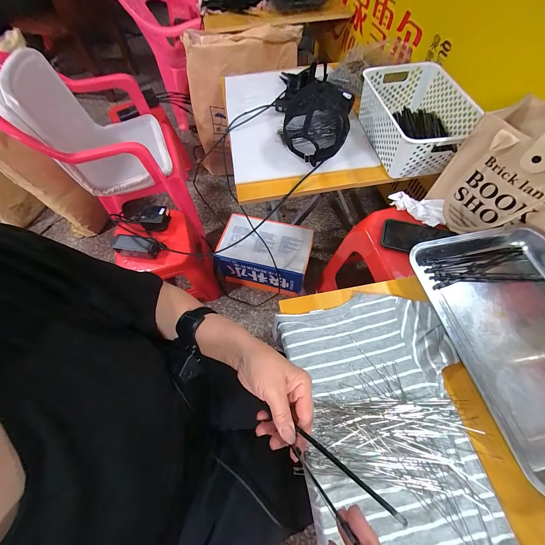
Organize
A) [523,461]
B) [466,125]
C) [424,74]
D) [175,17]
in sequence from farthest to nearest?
[175,17]
[424,74]
[466,125]
[523,461]

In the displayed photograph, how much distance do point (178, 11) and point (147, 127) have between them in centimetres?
98.5

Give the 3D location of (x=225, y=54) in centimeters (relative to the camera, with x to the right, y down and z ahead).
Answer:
(-16.3, -75.9, 85.4)

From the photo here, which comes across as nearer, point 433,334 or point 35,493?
point 35,493

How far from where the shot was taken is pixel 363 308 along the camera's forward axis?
0.411 m

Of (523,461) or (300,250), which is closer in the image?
(523,461)

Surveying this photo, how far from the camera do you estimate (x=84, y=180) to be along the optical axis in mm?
756

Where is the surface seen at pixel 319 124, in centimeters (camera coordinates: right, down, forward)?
(12.1, -38.3, 63.6)

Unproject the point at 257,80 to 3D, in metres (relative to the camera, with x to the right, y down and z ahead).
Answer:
(-0.051, -0.654, 0.835)

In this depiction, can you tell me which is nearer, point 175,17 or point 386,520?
point 386,520

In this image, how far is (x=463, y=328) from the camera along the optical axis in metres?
0.391

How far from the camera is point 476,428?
0.322 m

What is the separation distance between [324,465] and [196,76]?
122.4 cm

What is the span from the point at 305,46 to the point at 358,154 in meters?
1.326

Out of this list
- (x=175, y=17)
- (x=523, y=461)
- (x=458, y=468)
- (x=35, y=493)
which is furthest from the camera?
(x=175, y=17)

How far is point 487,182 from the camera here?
1.534ft

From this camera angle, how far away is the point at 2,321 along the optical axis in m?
0.175

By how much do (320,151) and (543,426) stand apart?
61.4 centimetres

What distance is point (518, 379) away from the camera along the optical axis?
1.174ft

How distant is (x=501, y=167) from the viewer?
0.438m

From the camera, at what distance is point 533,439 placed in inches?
12.55

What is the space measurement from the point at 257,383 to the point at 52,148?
32.45 inches

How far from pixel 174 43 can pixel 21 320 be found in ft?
5.568
